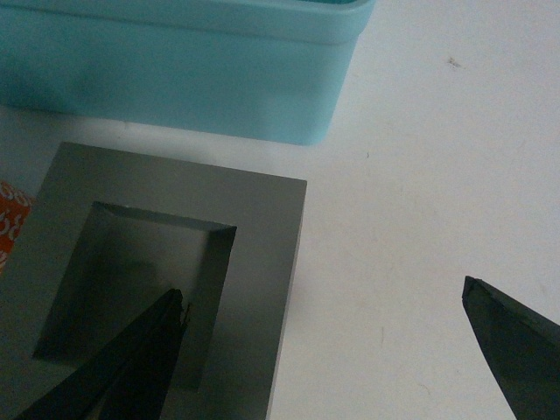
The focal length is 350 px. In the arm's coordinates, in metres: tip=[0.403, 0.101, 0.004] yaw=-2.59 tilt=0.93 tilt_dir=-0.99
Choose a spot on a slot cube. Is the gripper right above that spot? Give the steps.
Slot cube: at (254, 227)
Where the gripper would land: (298, 326)
Gap right in the image ~ -0.017 m
Gap up in the image ~ 0.022 m
Image right, in the arm's axes = (cos(yaw), sin(yaw)) = (cos(-2.59), sin(-2.59)) = (-0.852, -0.524)
Image up, in the arm's axes = (-sin(yaw), cos(yaw)) = (0.524, -0.852)
Move = gap right * image right + gap up * image up = -0.017 * (-0.852, -0.524) + 0.022 * (0.524, -0.852) = (0.026, -0.010) m
Target = tip + move = (0.403, 0.101) + (0.026, -0.010) = (0.429, 0.091) m
Distance to move = sqrt(0.026**2 + (-0.010)**2) = 0.028 m
Lined up (within 0.02 m)? 0.028 >= 0.02, so no
